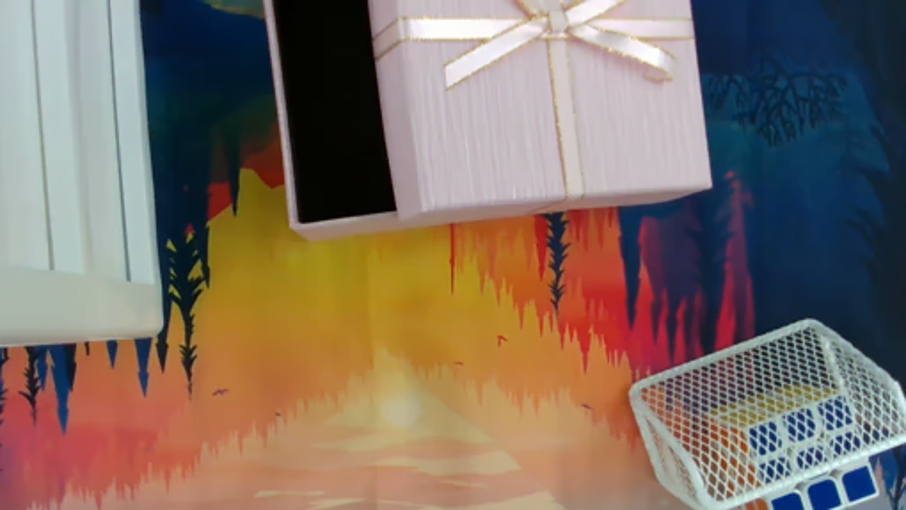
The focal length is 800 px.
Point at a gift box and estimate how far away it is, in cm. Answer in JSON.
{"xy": [519, 112], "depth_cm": 35.8}
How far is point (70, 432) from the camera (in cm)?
44.2
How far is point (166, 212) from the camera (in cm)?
44.0
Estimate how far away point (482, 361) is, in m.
0.444
